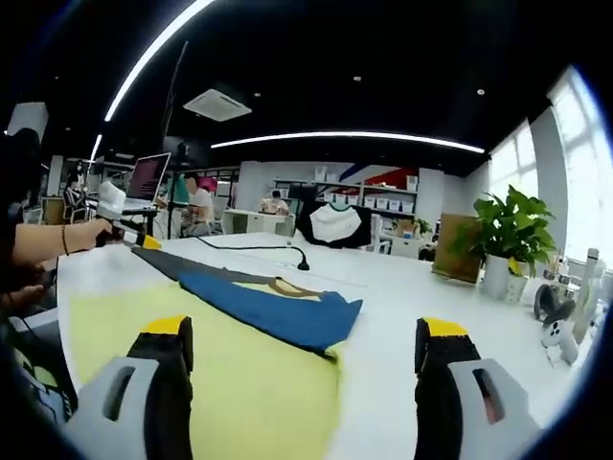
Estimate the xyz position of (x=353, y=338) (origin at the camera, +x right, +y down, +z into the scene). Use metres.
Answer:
(0.073, 0.159, 0.258)

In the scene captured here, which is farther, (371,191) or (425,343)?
(371,191)

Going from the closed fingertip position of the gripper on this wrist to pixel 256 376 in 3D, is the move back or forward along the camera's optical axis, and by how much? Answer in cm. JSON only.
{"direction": "forward", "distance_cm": 3.6}

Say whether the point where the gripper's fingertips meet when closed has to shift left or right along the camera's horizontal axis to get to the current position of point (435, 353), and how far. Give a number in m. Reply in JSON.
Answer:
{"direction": "right", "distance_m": 0.047}

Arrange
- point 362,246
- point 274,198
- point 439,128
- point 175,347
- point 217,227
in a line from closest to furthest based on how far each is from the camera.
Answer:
point 175,347, point 362,246, point 217,227, point 439,128, point 274,198

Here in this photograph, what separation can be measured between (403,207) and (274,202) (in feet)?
10.468

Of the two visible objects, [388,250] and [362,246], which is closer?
[362,246]

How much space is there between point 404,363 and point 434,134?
4267 millimetres

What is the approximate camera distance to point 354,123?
3.407m

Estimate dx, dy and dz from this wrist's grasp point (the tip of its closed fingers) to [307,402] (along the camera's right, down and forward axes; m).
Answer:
(-0.008, 0.105, 0.009)

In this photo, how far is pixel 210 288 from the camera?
1.115 ft

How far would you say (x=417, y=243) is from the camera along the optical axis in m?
2.583

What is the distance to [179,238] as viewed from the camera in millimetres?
2146

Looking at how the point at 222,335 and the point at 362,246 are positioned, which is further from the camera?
the point at 362,246

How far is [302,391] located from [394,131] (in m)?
4.267

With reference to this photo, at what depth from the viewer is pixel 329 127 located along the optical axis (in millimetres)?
3809

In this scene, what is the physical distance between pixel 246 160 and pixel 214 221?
472.4 cm

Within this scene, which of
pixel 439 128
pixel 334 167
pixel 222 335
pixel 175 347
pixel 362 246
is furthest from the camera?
pixel 334 167

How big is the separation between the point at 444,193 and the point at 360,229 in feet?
15.004

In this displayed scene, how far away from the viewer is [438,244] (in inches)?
28.02

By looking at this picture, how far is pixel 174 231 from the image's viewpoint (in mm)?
2081

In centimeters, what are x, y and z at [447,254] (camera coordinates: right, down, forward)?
(58.6, 10.2, 66.9)

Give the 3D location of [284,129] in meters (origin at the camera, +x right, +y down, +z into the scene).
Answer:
(-0.426, -2.219, 4.114)

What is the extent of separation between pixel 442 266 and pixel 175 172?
7.454 feet

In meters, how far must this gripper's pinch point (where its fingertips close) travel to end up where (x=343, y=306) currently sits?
0.234

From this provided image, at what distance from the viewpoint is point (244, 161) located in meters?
6.466

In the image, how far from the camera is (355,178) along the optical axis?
17.335 feet
